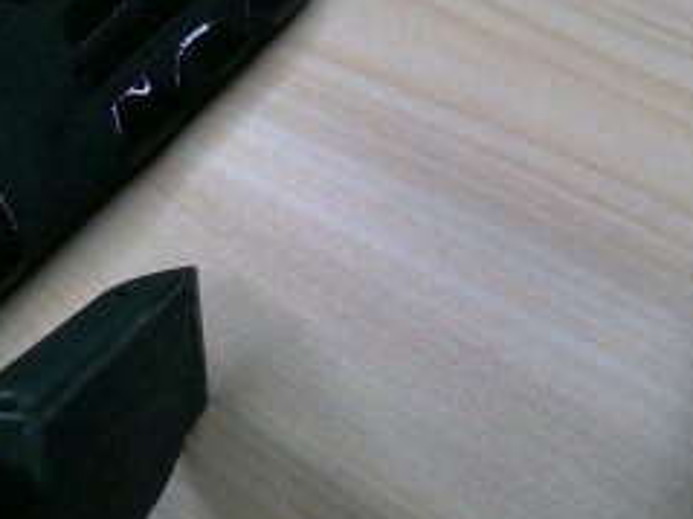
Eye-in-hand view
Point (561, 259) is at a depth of 4.3 in.
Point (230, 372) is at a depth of 4.2 in.
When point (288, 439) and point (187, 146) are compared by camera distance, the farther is point (187, 146).
